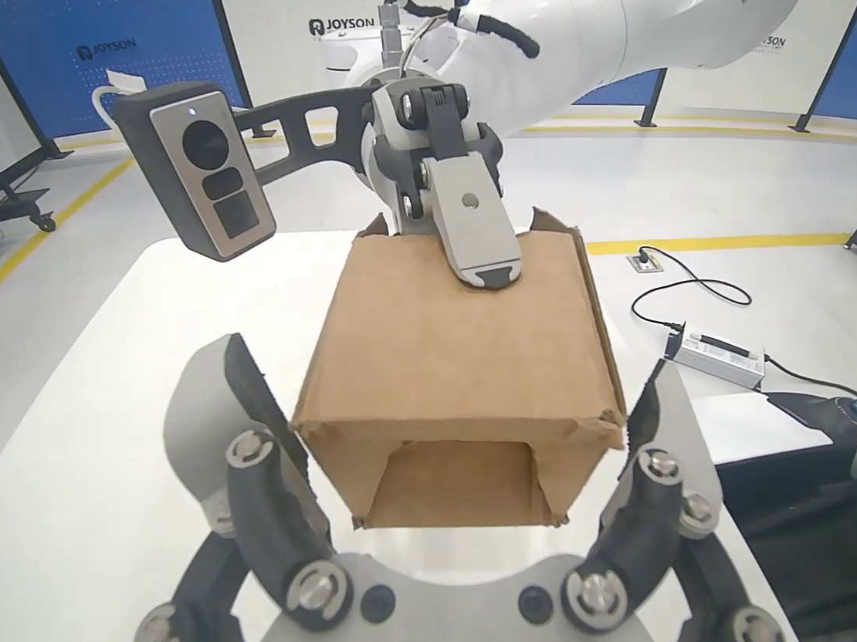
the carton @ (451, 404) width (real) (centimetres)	8.3
